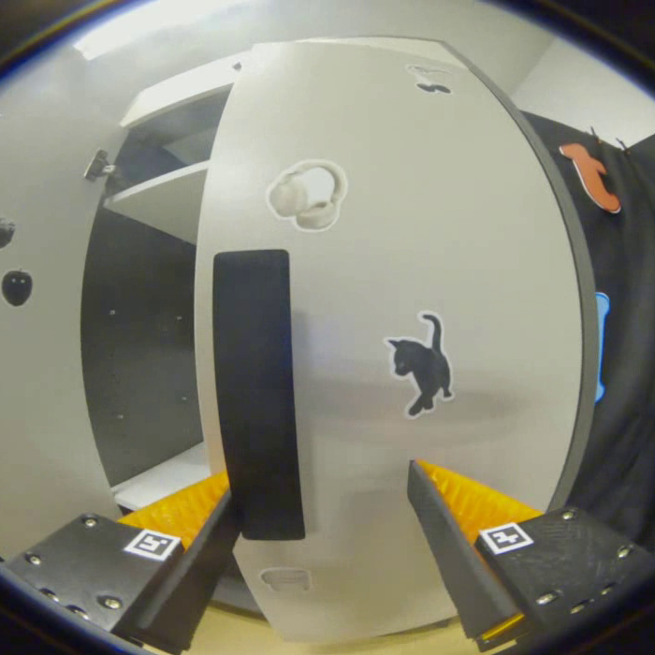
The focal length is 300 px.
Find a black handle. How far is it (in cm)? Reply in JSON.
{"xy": [252, 277], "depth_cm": 11.3}
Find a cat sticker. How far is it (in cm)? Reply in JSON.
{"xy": [418, 358], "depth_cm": 15.0}
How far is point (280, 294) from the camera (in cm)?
11.4
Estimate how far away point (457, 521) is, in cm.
8.1
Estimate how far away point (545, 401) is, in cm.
14.9
